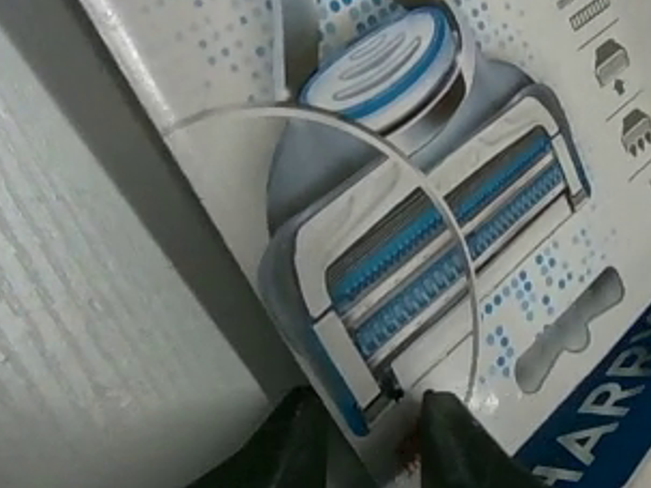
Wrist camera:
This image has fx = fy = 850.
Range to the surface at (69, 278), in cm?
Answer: 13.5cm
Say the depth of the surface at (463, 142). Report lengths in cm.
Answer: 15.3cm
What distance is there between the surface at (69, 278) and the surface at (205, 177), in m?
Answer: 0.028m
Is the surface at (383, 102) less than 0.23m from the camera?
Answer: yes
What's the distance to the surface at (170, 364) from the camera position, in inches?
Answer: 5.6in
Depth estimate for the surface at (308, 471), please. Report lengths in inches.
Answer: 4.6in
